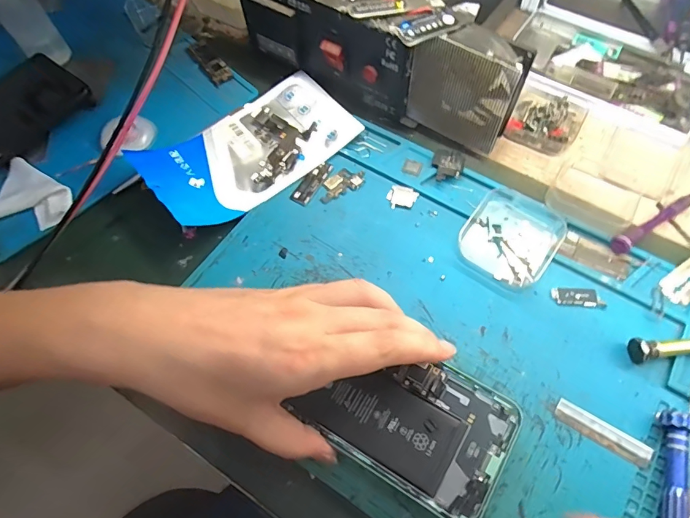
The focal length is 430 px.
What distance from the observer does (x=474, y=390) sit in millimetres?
249

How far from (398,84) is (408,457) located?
269mm

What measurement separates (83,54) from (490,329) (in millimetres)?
420

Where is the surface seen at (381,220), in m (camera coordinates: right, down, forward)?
(0.028, -0.029, 0.328)

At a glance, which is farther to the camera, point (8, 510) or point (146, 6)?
point (8, 510)

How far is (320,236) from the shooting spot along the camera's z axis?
0.33 meters

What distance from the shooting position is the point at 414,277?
30.4 centimetres

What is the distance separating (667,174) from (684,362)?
0.16 meters

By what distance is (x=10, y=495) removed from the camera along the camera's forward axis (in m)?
1.04

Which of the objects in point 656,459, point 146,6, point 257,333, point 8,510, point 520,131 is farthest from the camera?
point 8,510

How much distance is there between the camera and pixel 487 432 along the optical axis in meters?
0.24

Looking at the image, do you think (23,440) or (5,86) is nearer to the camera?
(5,86)

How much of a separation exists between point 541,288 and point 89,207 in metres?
0.34

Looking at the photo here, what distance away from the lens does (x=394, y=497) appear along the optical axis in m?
0.24

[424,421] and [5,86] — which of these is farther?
[5,86]

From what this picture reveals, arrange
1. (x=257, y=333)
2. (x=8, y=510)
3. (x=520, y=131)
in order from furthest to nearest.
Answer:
(x=8, y=510) → (x=520, y=131) → (x=257, y=333)

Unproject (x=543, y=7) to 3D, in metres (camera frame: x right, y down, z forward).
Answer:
(0.199, -0.250, 0.425)

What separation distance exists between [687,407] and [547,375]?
8.3 centimetres

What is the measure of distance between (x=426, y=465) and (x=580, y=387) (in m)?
0.11

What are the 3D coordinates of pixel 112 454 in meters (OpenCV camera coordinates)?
(-0.619, 0.524, 1.173)

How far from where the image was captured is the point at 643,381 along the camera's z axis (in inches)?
10.30

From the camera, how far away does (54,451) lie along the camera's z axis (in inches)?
43.27

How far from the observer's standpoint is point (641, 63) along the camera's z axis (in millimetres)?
399
